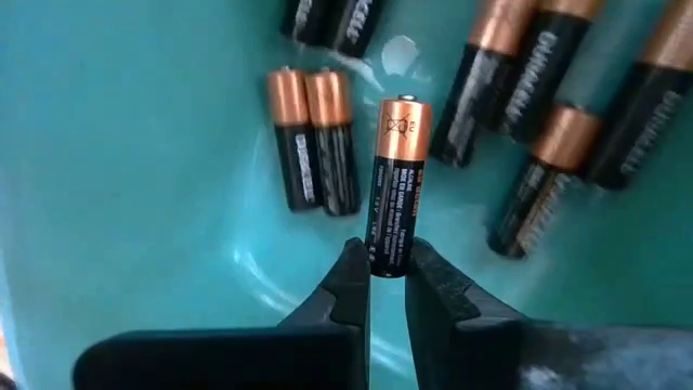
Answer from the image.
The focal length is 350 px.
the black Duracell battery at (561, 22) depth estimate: 3.4 in.
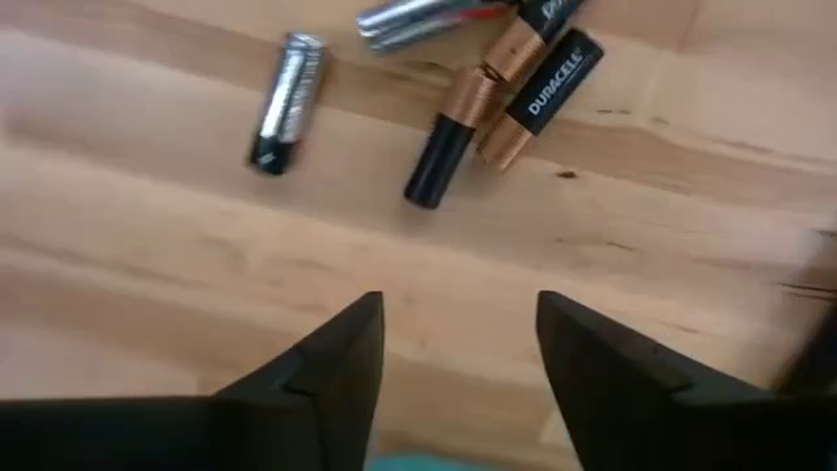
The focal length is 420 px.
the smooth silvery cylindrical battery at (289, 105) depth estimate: 5.5 in.
